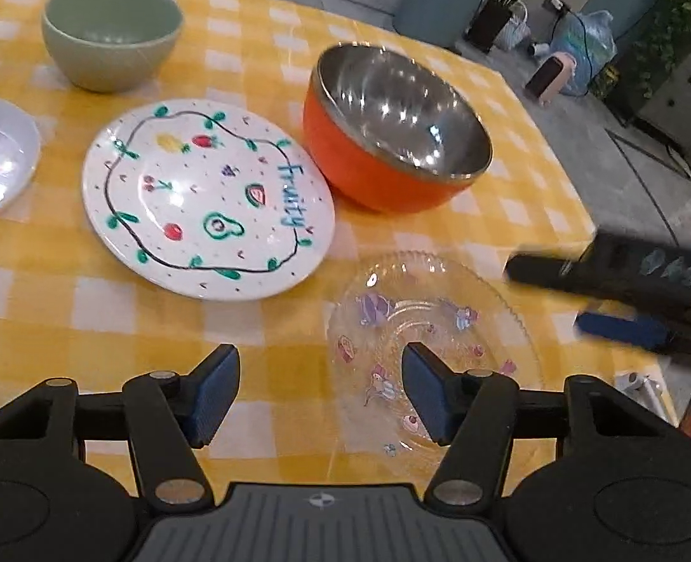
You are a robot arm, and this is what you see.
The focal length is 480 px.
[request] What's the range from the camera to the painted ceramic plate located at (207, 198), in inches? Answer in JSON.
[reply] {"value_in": 9.9}
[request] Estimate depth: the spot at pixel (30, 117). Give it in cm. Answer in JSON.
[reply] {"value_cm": 23.1}
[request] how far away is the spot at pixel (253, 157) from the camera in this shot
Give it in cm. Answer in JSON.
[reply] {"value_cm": 28.3}
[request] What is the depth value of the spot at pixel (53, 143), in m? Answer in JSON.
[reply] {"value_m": 0.230}
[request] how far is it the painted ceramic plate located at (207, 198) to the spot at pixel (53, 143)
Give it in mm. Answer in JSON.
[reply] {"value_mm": 102}
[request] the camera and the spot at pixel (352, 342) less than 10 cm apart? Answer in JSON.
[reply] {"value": false}
